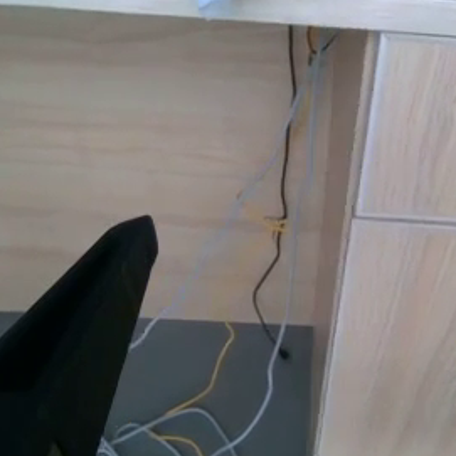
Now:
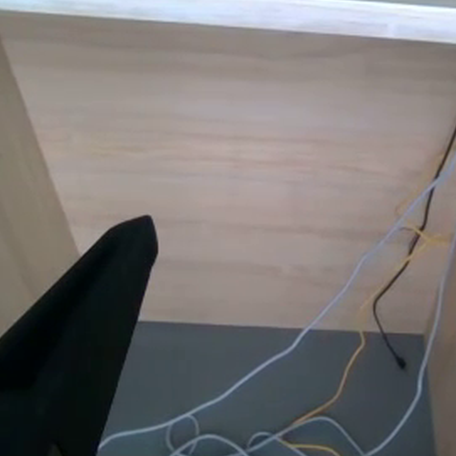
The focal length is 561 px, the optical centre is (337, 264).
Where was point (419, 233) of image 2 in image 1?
[282, 222]
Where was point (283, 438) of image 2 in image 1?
[152, 429]
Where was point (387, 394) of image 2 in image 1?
[265, 386]
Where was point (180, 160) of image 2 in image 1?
[26, 148]
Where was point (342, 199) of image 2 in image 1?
[197, 187]
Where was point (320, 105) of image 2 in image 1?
[150, 90]
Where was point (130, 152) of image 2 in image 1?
out of view
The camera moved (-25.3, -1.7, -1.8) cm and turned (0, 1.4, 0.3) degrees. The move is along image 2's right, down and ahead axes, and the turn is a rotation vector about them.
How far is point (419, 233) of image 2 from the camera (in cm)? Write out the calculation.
Match in image 1: (282, 222)
Lens distortion: small
Corrected for the turn = (282, 222) rotated by (0, -1.4, -0.3) degrees = (268, 222)
Disparity in x = 268 - 419 = -151 px
Pixels from centre = 268 - 337 = -69 px
Depth = (focal length × move right - pixels from centre × move ahead) / disparity = (561 × (-25.3) - (-69) × (-1.8)) / (-151) = (-14193.3 - 124.2) / (-151) = -14317.5 / (-151) = 94.8 cm
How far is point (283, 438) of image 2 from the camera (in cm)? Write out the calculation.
Match in image 1: (152, 429)
Lens distortion: small
Corrected for the turn = (152, 429) rotated by (0, -1.4, -0.3) degrees = (138, 431)
Disparity in x = 138 - 283 = -145 px
Pixels from centre = 138 - 337 = -199 px
Depth = (focal length × move right - pixels from centre × move ahead) / disparity = (561 × (-25.3) - (-199) × (-1.8)) / (-145) = (-14193.3 - 358.2) / (-145) = -14551.5 / (-145) = 100.4 cm
